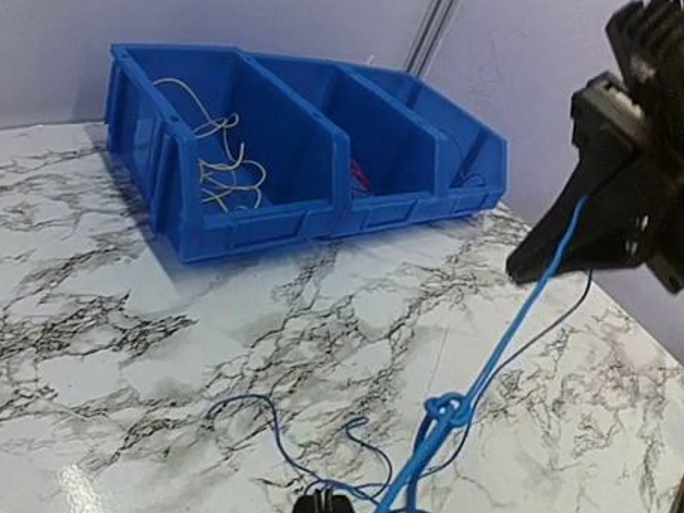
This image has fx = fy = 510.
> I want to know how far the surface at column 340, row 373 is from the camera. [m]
0.382 m.
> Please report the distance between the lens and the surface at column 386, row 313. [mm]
458 mm.
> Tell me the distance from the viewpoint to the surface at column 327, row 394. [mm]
361 mm.
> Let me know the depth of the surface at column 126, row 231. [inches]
16.3 in.
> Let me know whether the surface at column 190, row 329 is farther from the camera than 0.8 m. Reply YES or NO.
NO.
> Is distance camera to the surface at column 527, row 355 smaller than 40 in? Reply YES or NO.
YES.
